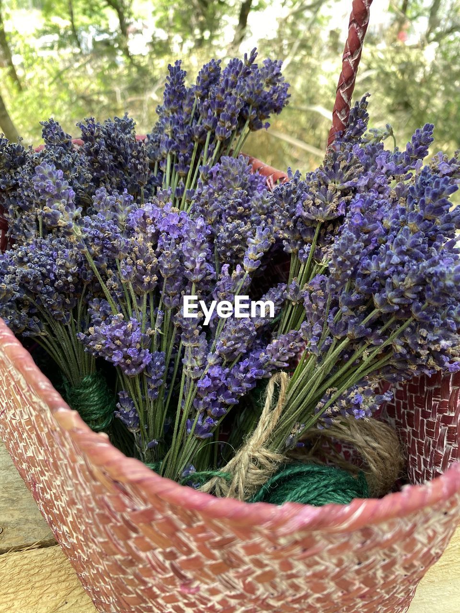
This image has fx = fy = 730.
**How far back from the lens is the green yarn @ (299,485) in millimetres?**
380 millimeters

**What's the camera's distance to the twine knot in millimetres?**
366 millimeters

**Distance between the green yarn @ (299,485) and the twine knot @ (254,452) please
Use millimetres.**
34 millimeters

